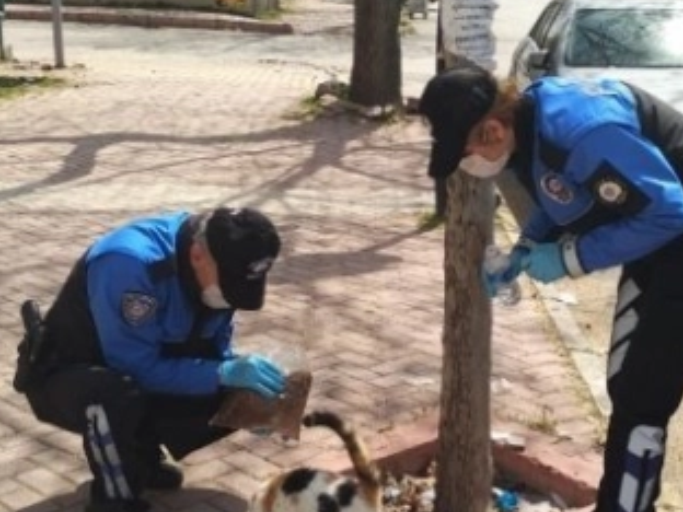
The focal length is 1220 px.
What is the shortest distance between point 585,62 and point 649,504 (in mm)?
5955

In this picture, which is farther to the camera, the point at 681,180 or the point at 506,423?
the point at 506,423

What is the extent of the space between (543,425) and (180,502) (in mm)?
1455

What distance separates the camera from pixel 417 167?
410 inches

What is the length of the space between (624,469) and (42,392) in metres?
1.79

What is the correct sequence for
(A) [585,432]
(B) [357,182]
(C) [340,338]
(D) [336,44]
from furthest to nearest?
(D) [336,44] → (B) [357,182] → (C) [340,338] → (A) [585,432]

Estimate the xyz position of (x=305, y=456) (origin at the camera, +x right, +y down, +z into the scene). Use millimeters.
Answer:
(-129, 725, 4423)

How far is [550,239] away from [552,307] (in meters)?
3.09

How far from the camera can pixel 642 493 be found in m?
3.41

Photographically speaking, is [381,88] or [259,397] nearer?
[259,397]

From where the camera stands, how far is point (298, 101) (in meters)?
14.1

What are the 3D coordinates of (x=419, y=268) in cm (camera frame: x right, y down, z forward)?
(45, 7, 708)

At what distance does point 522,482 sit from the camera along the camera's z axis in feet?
14.1

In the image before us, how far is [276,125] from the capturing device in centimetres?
1228

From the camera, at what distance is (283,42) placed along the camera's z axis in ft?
79.4

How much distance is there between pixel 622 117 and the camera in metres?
3.08

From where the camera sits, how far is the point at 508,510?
4.09m

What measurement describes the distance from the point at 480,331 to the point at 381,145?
771 cm

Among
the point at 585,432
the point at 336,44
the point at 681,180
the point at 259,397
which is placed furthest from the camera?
the point at 336,44

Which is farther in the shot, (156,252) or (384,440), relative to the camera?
(384,440)

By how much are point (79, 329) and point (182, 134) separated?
8.01m

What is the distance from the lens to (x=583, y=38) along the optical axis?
30.3 feet

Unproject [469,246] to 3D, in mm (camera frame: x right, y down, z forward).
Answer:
(391, -30, 3719)
